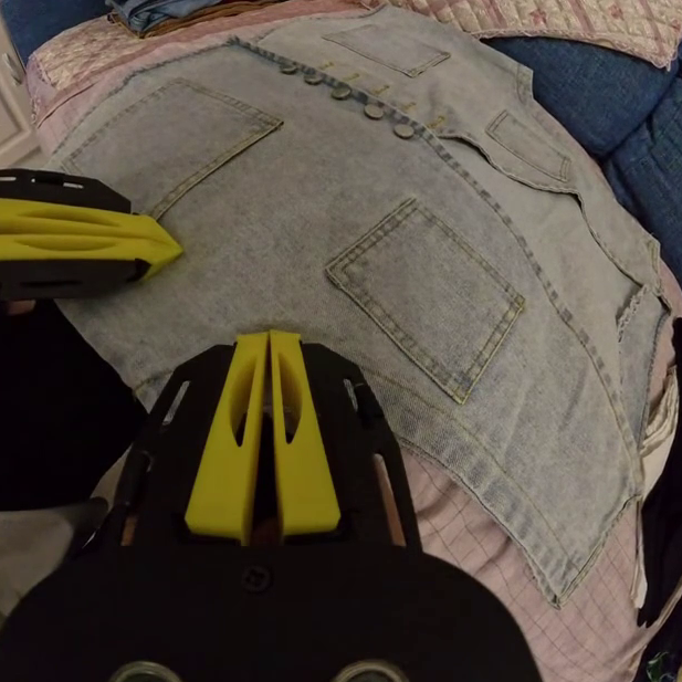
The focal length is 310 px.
the point at (167, 189) compared to the point at (455, 139), nearer ... The point at (167, 189).
distance from camera to the point at (286, 67) ... 35 cm.
shallower of the point at (461, 432) and the point at (433, 312) ... The point at (461, 432).
the point at (122, 172) camera distance ... 25 cm.
the point at (134, 296) depth estimate ... 21 cm.
